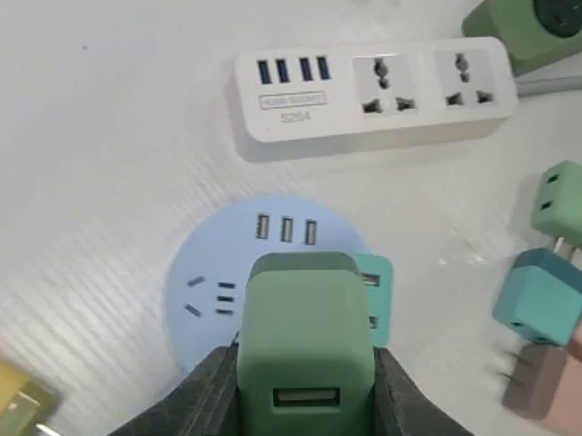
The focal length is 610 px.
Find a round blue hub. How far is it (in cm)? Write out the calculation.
Pixel: (207, 283)
Endpoints: (164, 316), (327, 208)
Span in the image = sqrt((327 - 164)^2 + (316 - 208)^2) = 196 px
Real span: about 9.4 cm
Depth = focal length * real span / span in the image = 610 * 9.4 / 196 = 29.3 cm
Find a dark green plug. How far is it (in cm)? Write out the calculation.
Pixel: (306, 430)
Endpoints: (238, 380), (373, 380)
Span in the image = 373 - 238 = 135 px
Real span: about 2.5 cm
Depth = focal length * real span / span in the image = 610 * 2.5 / 135 = 11.3 cm
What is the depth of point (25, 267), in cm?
28.5
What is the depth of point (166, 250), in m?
0.305
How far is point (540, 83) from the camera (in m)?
0.374
